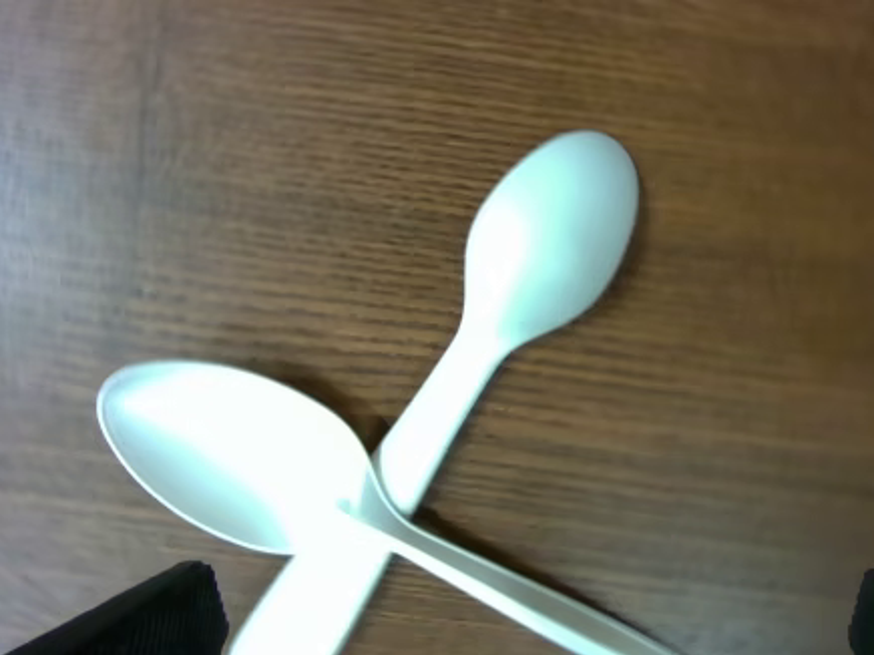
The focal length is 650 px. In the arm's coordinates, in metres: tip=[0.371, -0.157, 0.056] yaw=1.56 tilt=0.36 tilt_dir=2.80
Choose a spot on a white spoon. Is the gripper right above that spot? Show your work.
White spoon: at (217, 432)
Spot straight below the gripper: (504, 474)
Error right in the picture: about -0.066 m
Error up in the picture: about 0.014 m
Picture right, in the arm's axes = (cos(yaw), sin(yaw)) = (cos(1.56), sin(1.56)) = (0.011, 1.000)
Picture up, in the arm's axes = (-sin(yaw), cos(yaw)) = (-1.000, 0.011)
Move = error right * picture right + error up * picture up = -0.066 * (0.011, 1.000) + 0.014 * (-1.000, 0.011) = (-0.015, -0.066) m
Goal = tip + move = (0.371, -0.157) + (-0.015, -0.066) = (0.356, -0.223) m
Length of the move = sqrt((-0.015)^2 + (-0.066)^2) = 0.068 m
Lined up (within 0.02 m)? 0.068 >= 0.02, so no
